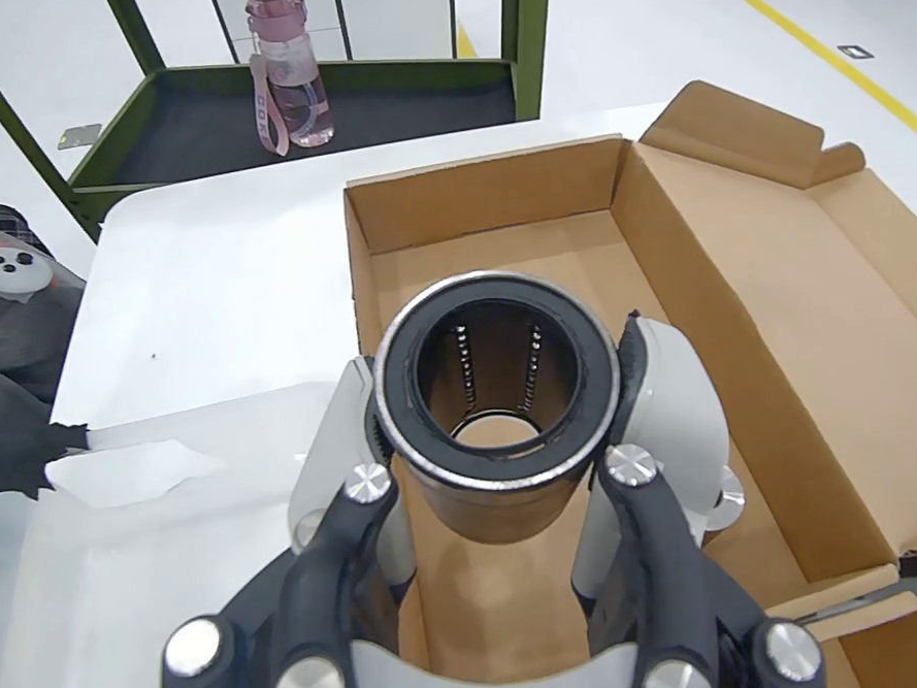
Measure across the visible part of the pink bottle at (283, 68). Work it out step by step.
Actual span ≈ 9.0 cm
Edges: (254, 76), (315, 61)
Span in the image = sqrt((315 - 254)^2 + (76 - 61)^2) = 63 px
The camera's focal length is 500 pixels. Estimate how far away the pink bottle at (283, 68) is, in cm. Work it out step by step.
Depth = focal length * actual span / span in the image = 500 * 9.0 / 63 = 71.4 cm
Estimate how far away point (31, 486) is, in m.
0.216
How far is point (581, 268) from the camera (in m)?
0.380
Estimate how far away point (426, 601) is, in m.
0.256
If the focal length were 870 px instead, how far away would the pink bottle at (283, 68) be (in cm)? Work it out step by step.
Depth = focal length * actual span / span in the image = 870 * 9.0 / 63 = 124.3 cm
